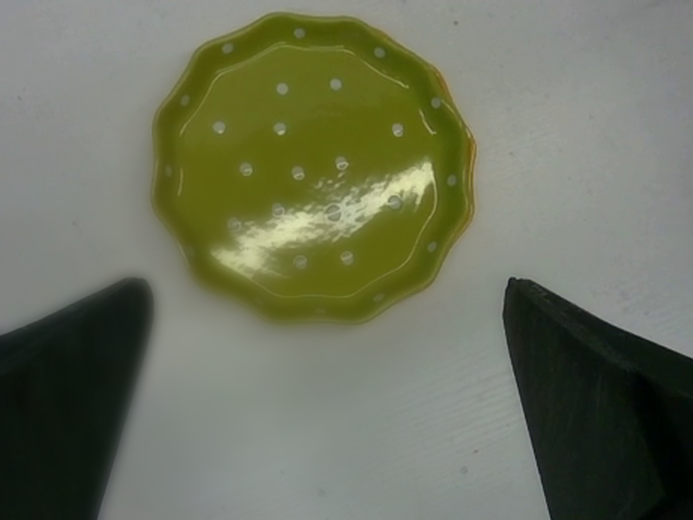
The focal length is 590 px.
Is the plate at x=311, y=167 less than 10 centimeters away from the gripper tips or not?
No.
